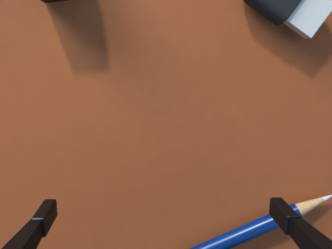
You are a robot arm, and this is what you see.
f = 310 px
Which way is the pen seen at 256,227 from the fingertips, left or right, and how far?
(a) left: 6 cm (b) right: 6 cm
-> b
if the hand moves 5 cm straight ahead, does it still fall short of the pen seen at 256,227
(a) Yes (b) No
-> b
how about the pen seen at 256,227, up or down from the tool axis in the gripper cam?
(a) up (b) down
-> b
